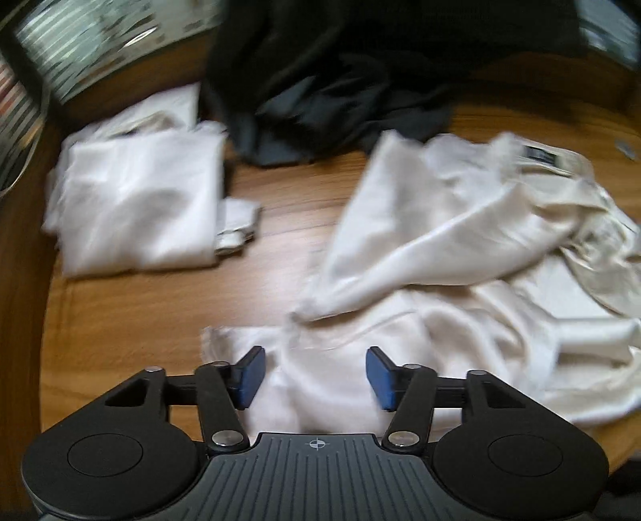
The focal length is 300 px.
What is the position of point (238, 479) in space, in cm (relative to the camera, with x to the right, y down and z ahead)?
(-1.6, 3.9, 4.6)

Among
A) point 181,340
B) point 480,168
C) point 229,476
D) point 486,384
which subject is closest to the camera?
point 229,476

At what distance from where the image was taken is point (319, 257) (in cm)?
27.4

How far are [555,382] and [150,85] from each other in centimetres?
60.2

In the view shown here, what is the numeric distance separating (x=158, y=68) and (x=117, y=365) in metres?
0.382

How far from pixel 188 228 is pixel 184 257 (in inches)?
1.12

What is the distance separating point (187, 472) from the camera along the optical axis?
0.045 meters

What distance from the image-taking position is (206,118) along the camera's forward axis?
0.341 meters

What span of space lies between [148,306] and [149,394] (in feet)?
0.699

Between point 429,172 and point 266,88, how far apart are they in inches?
8.33

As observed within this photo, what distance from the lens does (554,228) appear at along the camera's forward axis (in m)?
0.256

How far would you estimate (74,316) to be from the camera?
0.835ft

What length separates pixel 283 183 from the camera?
0.320 metres

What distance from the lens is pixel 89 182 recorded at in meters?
0.257

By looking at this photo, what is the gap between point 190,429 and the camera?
7.85 inches

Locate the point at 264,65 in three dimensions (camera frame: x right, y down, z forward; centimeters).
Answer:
(-6.8, -24.1, 28.6)

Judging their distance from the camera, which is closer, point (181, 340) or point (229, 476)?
point (229, 476)

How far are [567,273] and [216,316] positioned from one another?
356 millimetres

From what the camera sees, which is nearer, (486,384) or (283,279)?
(486,384)

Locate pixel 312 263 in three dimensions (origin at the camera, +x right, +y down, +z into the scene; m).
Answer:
(-0.009, -0.008, 0.271)

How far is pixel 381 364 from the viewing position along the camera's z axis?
4.35 inches

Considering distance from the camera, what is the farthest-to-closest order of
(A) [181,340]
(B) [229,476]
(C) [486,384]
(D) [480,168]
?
(D) [480,168], (A) [181,340], (C) [486,384], (B) [229,476]

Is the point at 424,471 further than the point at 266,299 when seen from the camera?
No
